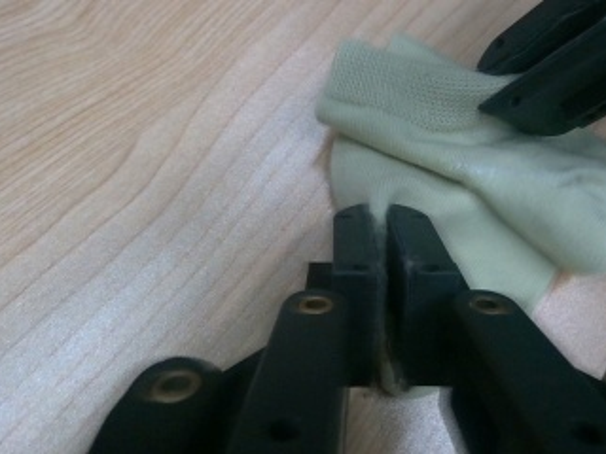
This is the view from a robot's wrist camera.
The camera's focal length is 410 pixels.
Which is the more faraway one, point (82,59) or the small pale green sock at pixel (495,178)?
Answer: point (82,59)
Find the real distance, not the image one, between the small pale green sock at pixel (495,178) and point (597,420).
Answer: 5.8 cm
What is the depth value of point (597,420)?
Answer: 4.4 cm
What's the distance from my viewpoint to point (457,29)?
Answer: 14.5 cm
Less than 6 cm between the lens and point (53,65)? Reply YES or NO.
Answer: NO
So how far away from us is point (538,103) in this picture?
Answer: 8.6 cm
